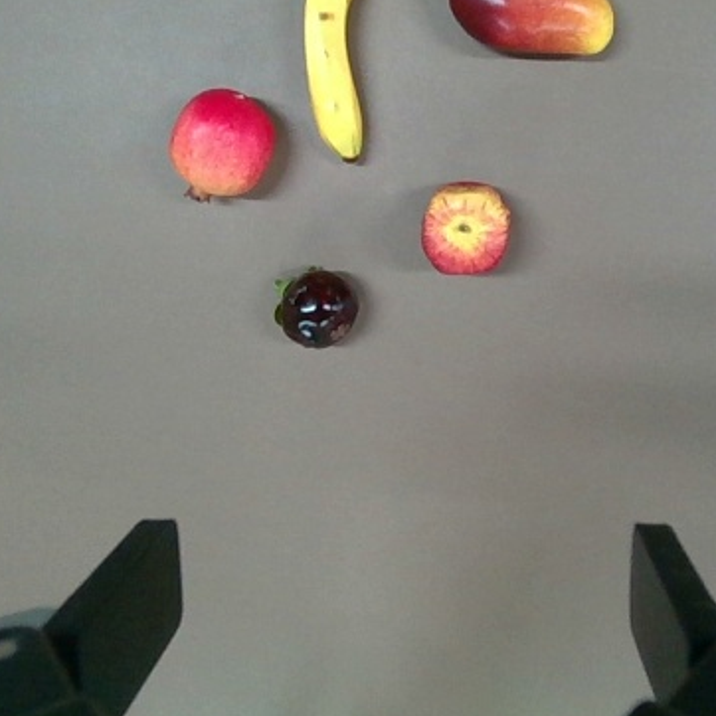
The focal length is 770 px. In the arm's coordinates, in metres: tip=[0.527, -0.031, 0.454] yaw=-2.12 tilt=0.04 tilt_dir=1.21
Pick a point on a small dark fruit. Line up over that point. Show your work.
Small dark fruit: pixel (319, 305)
Where the gripper would land: (466, 295)
Gap right in the image ≈ -0.110 m
Gap up in the image ≈ 0.000 m
Image right, in the arm's axes = (cos(yaw), sin(yaw)) = (cos(-2.12), sin(-2.12)) = (-0.522, -0.853)
Image up, in the arm's axes = (-sin(yaw), cos(yaw)) = (0.853, -0.522)
Move = gap right × image right + gap up × image up = -0.110 × (-0.522, -0.853) + 0.000 × (0.853, -0.522) = (0.057, 0.094) m
New position = tip + move = (0.527, -0.031) + (0.057, 0.094) = (0.584, 0.063) m
Distance to move = √(0.057² + 0.094²) = 0.110 m
Lined up before moving (within 0.02 m)? 0.110 ≥ 0.02, so no
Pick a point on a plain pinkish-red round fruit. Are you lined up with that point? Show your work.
Plain pinkish-red round fruit: pixel (224, 145)
Where the gripper would land: (466, 295)
Gap right in the image ≈ -0.170 m
Gap up in the image ≈ 0.120 m
Image right, in the arm's axes = (cos(yaw), sin(yaw)) = (cos(-2.12), sin(-2.12)) = (-0.522, -0.853)
Image up, in the arm's axes = (-sin(yaw), cos(yaw)) = (0.853, -0.522)
Move = gap right × image right + gap up × image up = -0.170 × (-0.522, -0.853) + 0.120 × (0.853, -0.522) = (0.191, 0.082) m
New position = tip + move = (0.527, -0.031) + (0.191, 0.082) = (0.718, 0.051) m
Distance to move = √(0.191² + 0.082²) = 0.208 m
Lined up (within 0.02 m)? 0.208 ≥ 0.02, so no
